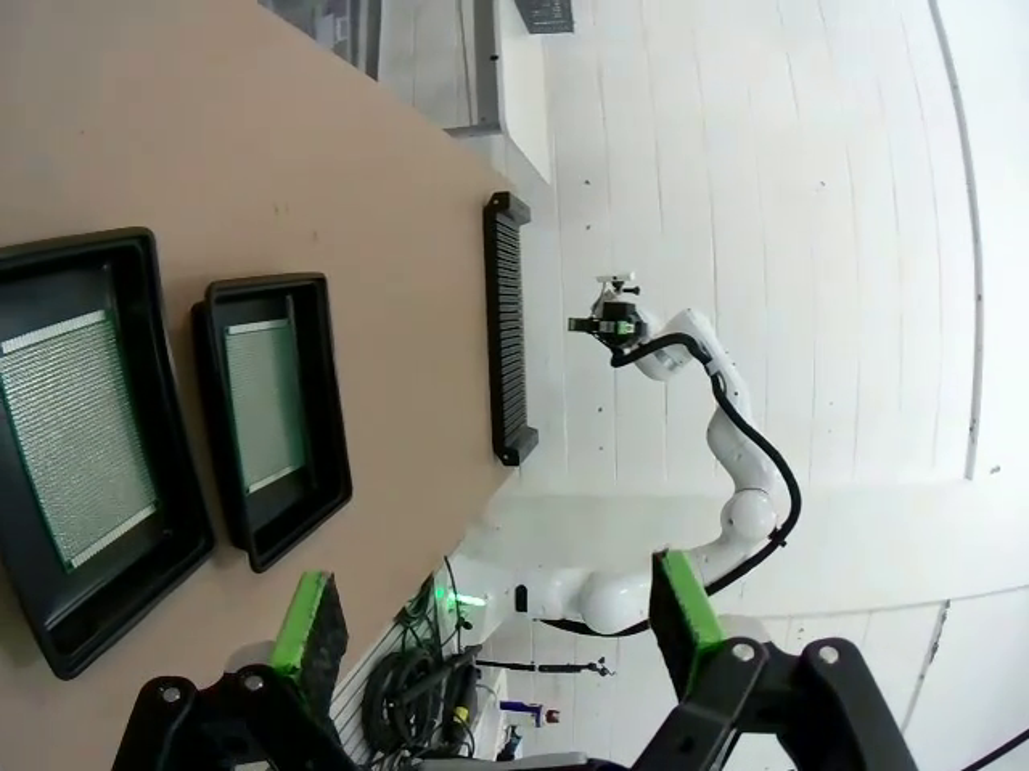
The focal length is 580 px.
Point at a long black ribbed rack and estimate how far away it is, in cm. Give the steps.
Pixel: (505, 212)
Endpoints: (505, 193), (515, 464)
Span in the image = sqrt((515 - 505)^2 + (464 - 193)^2) = 271 px
Actual span ≈ 47.4 cm
Depth = focal length * actual span / span in the image = 580 * 47.4 / 271 = 101.4 cm
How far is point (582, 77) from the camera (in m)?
2.081
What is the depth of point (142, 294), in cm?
25.9
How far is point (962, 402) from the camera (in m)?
1.812
